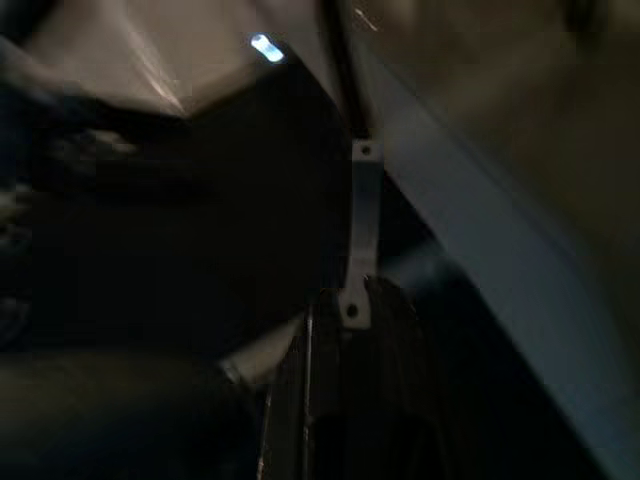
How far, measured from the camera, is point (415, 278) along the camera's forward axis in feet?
2.668

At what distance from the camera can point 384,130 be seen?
3.475 ft

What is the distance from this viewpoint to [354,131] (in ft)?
2.902

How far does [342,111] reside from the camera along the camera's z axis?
34.05 inches
